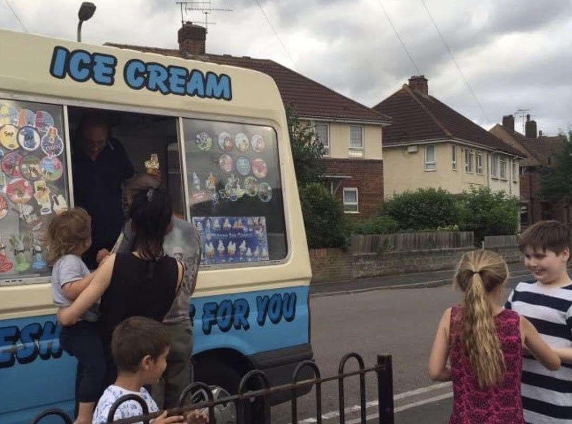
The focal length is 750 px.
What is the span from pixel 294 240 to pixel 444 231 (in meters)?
23.7

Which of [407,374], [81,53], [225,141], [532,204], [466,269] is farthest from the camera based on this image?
[532,204]

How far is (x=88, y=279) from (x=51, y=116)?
105 cm

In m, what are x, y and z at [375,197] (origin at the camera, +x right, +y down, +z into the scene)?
(4.29, -0.69, 35.65)

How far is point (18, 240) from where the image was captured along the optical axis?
3996 millimetres

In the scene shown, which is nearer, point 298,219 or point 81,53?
point 81,53

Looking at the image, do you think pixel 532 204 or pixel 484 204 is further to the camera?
pixel 532 204

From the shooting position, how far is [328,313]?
47.0 ft

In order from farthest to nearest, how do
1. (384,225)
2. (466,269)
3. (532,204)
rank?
(532,204), (384,225), (466,269)

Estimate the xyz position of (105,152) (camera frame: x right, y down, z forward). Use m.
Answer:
(-1.20, -0.40, 4.96)

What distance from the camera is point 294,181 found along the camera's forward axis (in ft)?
18.1

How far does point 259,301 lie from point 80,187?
4.72ft

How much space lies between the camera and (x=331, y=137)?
34521mm

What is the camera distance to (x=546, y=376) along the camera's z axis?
129 inches

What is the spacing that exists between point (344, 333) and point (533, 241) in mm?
8426

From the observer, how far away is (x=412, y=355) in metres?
9.71

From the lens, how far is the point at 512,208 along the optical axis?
110 ft

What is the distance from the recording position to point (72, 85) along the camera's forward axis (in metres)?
4.25

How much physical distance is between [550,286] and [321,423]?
3.89 ft

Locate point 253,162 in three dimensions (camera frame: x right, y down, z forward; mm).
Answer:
(-230, -350, 5280)

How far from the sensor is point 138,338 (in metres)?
2.90

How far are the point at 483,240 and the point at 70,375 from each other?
2871 cm

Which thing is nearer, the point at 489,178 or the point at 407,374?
the point at 407,374
